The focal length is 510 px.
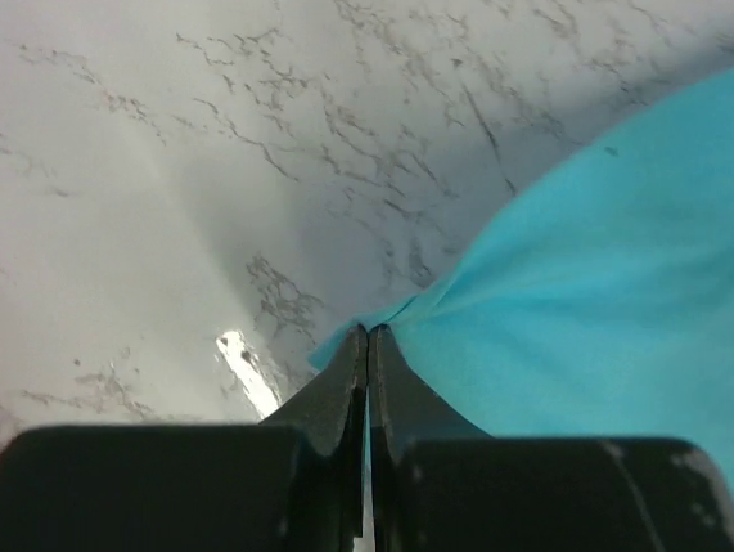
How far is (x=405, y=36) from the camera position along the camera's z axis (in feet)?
0.920

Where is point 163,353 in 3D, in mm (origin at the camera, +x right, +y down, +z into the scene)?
(-112, 43, 279)

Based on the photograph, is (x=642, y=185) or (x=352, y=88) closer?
(x=642, y=185)

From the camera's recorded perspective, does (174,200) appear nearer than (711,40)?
Yes

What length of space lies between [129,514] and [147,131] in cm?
27.2

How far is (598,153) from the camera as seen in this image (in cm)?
24.7

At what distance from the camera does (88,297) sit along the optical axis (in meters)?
0.270

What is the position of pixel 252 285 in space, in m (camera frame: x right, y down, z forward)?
(-0.064, 0.005, 0.282)

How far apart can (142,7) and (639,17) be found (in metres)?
0.285

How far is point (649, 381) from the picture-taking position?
27.5 centimetres

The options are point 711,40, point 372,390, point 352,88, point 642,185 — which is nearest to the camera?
point 372,390

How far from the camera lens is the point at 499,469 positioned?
0.032 meters

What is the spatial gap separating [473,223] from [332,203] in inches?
3.30

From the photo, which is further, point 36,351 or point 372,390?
point 36,351

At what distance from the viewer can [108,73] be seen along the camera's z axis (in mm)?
261

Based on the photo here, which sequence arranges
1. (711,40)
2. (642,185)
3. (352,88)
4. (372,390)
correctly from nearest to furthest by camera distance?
(372,390), (642,185), (352,88), (711,40)

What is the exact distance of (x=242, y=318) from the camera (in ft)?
0.930

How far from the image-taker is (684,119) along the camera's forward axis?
261 millimetres

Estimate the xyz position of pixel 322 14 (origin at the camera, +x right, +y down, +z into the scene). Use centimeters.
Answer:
(-2.5, -14.3, 27.3)

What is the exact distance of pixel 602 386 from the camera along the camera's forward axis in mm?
269

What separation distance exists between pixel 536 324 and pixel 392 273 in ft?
0.281

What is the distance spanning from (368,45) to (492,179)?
104 mm

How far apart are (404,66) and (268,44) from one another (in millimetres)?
76
